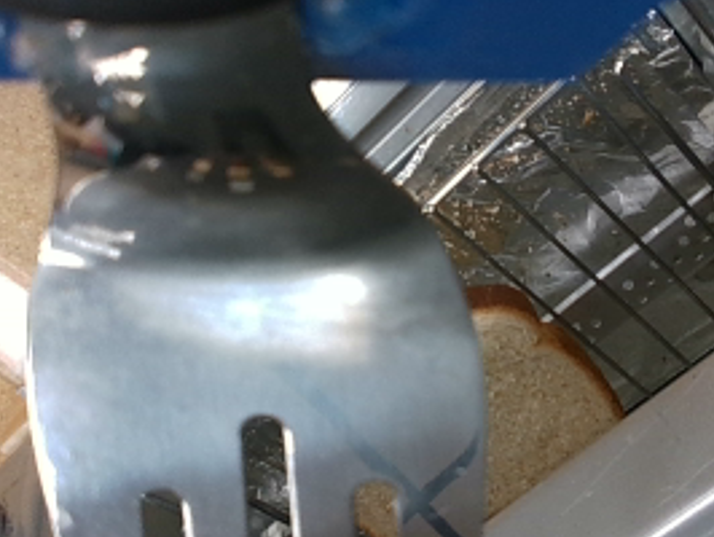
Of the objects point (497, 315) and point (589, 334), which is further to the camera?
point (589, 334)

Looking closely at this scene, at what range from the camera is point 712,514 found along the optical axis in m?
0.16

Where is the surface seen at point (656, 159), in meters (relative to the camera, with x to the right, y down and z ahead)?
(0.117, -0.042, 0.318)

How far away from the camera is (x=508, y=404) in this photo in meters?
0.27

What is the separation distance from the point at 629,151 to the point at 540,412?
4.32 inches

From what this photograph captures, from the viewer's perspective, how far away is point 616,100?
0.30m

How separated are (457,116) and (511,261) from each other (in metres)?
0.08

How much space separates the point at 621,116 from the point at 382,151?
0.09m

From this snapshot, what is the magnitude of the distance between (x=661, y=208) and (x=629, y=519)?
18.9cm

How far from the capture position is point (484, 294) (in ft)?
0.84

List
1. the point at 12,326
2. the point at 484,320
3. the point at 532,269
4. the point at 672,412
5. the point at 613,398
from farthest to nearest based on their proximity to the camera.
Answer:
1. the point at 12,326
2. the point at 532,269
3. the point at 613,398
4. the point at 484,320
5. the point at 672,412

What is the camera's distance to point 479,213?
321mm

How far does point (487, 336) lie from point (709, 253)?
0.443ft

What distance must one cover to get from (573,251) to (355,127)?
0.11 m

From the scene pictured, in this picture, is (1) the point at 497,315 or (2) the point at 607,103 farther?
(2) the point at 607,103

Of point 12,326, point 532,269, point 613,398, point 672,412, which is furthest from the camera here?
point 12,326

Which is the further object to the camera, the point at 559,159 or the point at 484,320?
the point at 559,159

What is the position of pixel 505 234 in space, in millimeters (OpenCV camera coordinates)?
(60, -14, 330)

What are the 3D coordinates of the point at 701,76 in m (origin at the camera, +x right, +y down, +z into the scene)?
(0.127, -0.070, 0.299)

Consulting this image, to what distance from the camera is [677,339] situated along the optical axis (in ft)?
1.18

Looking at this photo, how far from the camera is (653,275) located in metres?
0.34

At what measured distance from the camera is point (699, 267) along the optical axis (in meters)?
0.34

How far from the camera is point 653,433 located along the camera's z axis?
0.555 ft
